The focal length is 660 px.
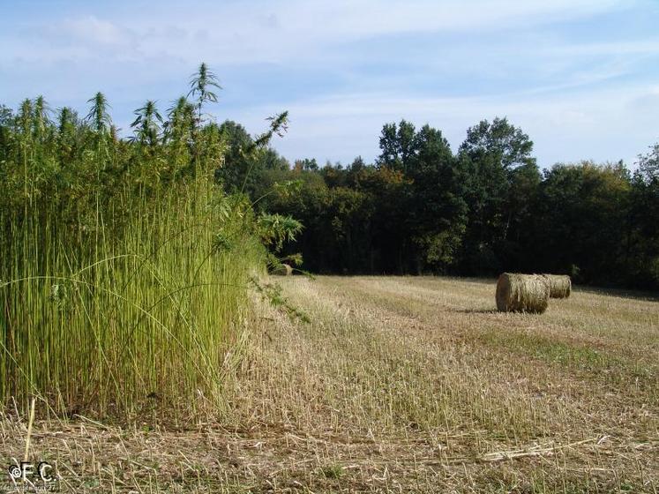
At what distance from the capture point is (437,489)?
4086 millimetres

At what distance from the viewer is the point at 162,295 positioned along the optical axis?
589 centimetres

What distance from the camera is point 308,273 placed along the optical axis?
250 inches

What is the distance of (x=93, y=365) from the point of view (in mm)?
5609

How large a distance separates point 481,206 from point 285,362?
30010 millimetres

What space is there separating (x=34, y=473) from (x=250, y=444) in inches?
57.7

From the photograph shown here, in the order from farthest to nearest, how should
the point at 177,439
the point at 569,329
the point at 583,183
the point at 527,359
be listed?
the point at 583,183, the point at 569,329, the point at 527,359, the point at 177,439

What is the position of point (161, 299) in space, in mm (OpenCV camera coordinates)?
(-1432, 448, 5660)

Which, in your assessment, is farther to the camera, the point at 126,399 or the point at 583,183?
the point at 583,183

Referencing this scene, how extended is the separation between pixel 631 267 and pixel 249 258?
24.7m

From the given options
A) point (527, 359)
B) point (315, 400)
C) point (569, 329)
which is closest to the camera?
point (315, 400)

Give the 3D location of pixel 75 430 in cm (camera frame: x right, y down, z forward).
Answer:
(-196, 142, 512)

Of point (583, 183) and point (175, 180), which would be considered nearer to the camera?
point (175, 180)

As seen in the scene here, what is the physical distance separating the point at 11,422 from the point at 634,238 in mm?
28911

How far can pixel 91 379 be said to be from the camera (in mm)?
5621

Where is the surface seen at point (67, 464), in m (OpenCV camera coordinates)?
(-1.74, 1.44, 4.40)

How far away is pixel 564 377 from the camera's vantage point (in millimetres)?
7578

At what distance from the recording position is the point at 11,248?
5691mm

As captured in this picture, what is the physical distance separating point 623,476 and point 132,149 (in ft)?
15.8

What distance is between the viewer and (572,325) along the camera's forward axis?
1275 cm

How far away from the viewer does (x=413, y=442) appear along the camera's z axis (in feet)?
16.6

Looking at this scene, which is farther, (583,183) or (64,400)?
(583,183)

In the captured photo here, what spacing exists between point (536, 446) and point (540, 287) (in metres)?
10.7
